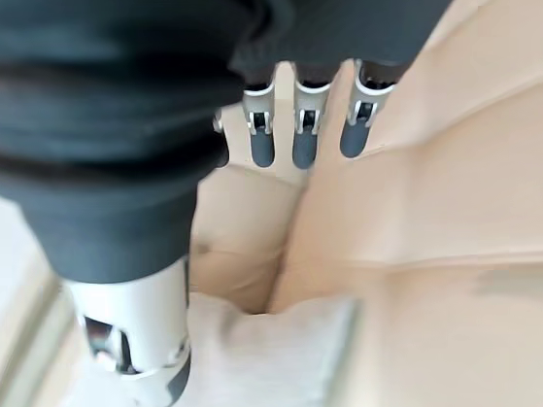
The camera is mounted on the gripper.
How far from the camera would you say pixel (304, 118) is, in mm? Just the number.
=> 161
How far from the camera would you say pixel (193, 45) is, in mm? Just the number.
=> 50
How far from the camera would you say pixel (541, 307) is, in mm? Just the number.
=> 259
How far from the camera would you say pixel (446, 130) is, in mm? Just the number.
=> 430
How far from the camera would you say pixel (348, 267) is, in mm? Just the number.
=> 446
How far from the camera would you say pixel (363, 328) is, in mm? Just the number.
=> 379
